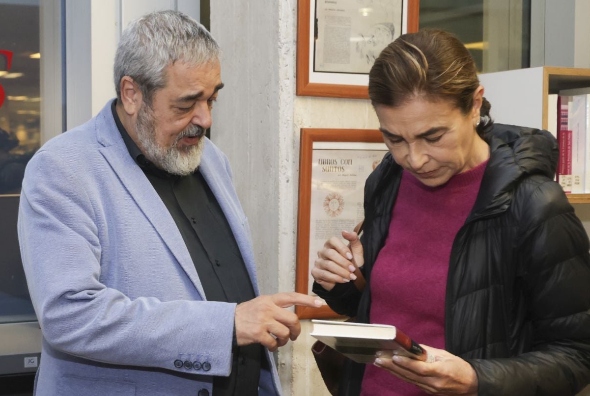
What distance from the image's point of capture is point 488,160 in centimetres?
180

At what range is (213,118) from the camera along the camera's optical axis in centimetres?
306

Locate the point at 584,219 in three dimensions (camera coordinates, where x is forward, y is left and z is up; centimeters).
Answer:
(334, -112, -9)

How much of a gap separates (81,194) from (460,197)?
799mm

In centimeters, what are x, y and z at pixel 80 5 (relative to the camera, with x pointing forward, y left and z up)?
(315, 81, 73)

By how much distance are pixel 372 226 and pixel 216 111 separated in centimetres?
118

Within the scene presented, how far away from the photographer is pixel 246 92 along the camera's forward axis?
282 centimetres

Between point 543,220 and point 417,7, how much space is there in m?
1.36

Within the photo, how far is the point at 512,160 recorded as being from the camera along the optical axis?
1.75 meters

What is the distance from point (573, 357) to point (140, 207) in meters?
0.93

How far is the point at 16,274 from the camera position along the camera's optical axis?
3.07 meters

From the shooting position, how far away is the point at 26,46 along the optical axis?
315 cm

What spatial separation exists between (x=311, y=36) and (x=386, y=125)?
94cm

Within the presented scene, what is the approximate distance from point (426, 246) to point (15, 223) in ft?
5.82

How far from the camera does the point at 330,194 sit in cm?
268

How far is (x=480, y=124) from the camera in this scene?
187 centimetres

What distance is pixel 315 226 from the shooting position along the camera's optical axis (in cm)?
266

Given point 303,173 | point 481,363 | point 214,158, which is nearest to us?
point 481,363

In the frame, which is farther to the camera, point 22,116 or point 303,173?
point 22,116

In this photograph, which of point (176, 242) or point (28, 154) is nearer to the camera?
point (176, 242)

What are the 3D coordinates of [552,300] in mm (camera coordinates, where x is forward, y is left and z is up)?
(1664, -499, -199)

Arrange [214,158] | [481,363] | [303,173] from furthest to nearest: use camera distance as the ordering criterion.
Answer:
1. [303,173]
2. [214,158]
3. [481,363]

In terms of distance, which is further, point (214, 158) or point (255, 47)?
point (255, 47)
